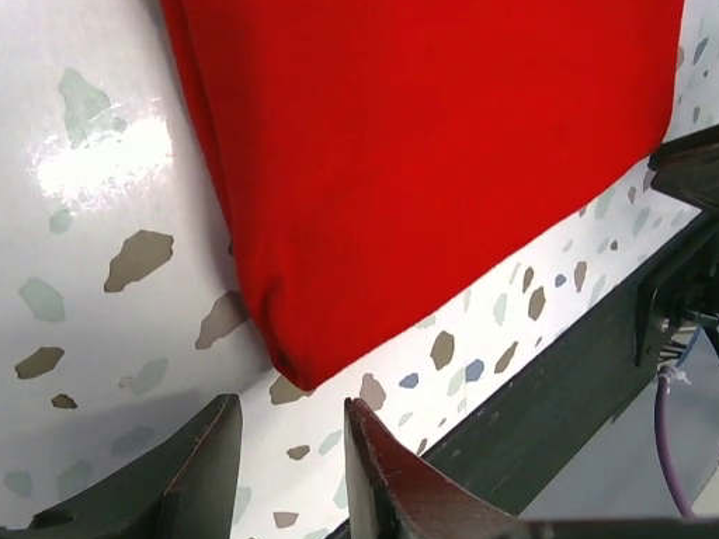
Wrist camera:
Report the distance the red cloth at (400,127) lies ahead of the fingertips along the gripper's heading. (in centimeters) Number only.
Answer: 6.4
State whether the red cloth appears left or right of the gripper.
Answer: right
